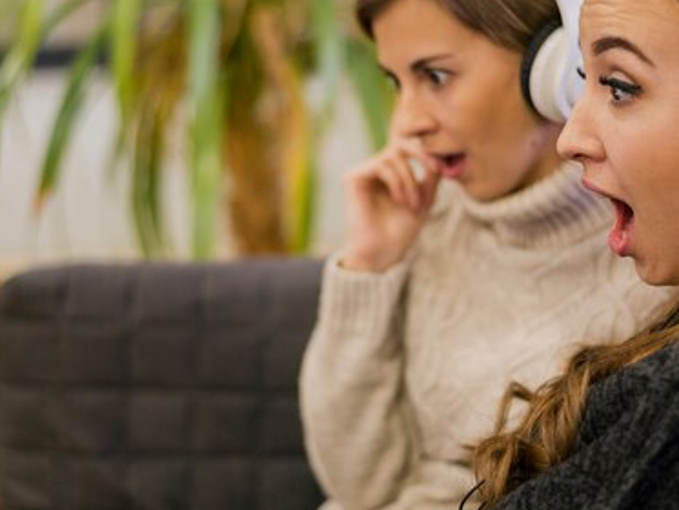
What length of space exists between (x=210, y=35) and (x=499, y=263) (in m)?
0.94

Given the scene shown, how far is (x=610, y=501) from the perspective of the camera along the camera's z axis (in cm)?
94

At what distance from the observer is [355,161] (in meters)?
4.30

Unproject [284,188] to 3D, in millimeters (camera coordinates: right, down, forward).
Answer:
(-88, -107, 2677)

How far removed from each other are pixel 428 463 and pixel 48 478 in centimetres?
47

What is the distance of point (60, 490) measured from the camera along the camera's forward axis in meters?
1.82

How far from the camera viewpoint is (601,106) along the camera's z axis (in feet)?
3.45

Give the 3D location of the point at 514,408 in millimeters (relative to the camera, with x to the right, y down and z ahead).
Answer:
(156, 137, 1480)

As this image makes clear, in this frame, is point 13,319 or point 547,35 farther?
point 13,319

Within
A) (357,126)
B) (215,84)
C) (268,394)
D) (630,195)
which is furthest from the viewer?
(357,126)

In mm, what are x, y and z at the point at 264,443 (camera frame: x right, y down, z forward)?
(-81, 204, 1797)

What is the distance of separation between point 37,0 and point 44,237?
177 cm

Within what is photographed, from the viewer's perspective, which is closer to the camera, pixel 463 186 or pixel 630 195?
pixel 630 195

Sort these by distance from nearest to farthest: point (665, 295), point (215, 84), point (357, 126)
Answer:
point (665, 295)
point (215, 84)
point (357, 126)

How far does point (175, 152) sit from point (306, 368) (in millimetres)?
1178

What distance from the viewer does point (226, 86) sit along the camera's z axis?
2.64m

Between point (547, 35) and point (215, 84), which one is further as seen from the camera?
point (215, 84)

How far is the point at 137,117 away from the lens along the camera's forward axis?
2687mm

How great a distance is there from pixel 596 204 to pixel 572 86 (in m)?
0.18

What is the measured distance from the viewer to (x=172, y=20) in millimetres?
2701

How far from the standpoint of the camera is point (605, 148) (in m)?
1.05

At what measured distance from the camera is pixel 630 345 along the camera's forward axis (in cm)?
109

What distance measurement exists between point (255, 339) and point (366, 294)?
0.22m
